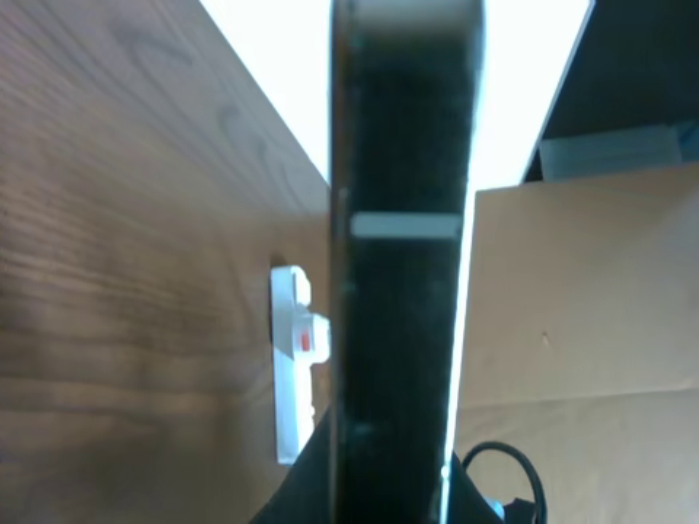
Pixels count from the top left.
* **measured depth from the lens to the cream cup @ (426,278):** No cream cup in view
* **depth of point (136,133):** 0.314 metres
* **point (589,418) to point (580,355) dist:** 0.111 metres
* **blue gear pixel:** Not in view
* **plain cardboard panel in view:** YES
